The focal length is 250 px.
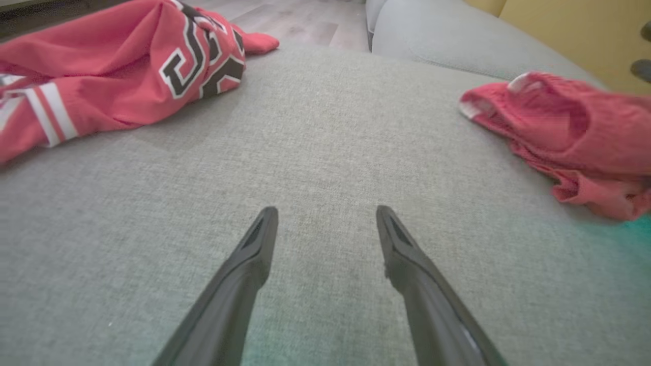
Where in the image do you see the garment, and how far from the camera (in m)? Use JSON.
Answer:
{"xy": [569, 127], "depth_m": 0.157}

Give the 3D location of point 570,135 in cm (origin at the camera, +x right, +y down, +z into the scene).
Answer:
(15.9, -3.8, 15.5)

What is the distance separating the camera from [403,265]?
0.078 meters

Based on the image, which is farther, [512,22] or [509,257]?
[512,22]

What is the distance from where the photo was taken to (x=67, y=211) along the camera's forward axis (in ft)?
0.397

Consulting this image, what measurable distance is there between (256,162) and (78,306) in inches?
4.18

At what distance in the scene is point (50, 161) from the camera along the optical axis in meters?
0.139

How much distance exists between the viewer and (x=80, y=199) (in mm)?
126

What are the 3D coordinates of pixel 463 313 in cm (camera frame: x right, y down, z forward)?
(3.4, 3.0, 6.1)

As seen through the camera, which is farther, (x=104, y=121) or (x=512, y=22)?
(x=512, y=22)

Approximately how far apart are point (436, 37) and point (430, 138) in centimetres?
54.9

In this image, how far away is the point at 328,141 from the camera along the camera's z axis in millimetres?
176

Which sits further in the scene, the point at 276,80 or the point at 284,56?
the point at 284,56

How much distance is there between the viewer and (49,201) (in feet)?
0.406

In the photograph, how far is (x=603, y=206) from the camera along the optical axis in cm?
14.8

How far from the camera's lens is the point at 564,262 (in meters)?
0.134

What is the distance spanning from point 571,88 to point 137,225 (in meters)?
0.282

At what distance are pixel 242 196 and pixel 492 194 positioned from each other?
0.506 ft
